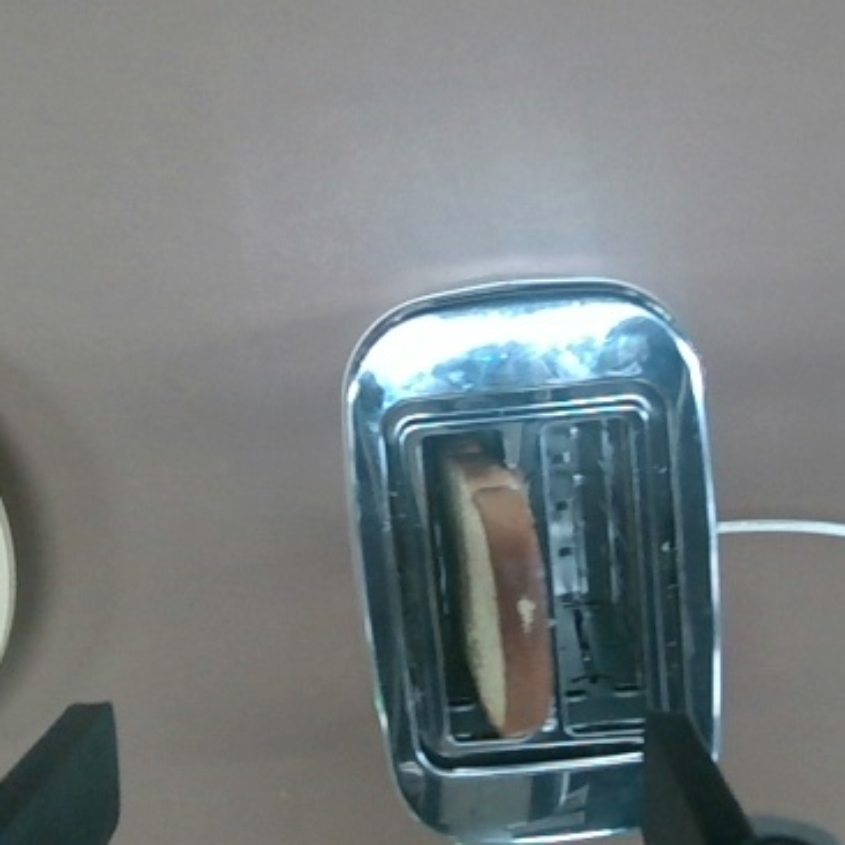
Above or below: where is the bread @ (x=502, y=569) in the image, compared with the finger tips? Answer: Above
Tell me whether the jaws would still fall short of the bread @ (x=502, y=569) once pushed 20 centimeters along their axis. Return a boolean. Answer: False
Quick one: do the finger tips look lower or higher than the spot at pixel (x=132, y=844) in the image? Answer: Higher
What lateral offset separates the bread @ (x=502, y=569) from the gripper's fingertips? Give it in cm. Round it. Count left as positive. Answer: -3
